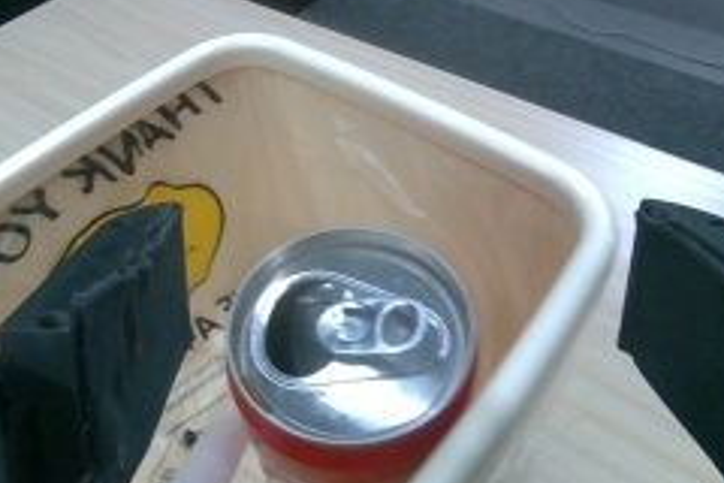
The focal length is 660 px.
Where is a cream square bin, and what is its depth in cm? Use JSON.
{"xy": [260, 134], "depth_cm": 25.8}
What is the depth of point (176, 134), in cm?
23.8
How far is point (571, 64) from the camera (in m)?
1.492
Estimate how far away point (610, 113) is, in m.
1.375
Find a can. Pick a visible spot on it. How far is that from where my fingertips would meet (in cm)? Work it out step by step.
Where the fingertips would meet: at (397, 231), depth ~ 11.2 cm
Can: at (354, 321), depth ~ 14.5 cm
Ahead = object depth - fingertip depth = 14.5 - 11.2 = 3.3 cm
Right of the fingertips ~ -0.7 cm
Down from the fingertips ~ 2.2 cm
Total distance = sqrt(ahead**2 + right**2 + down**2) = sqrt(3.3**2 + (-0.7)**2 + 2.2**2) = 4.0 cm
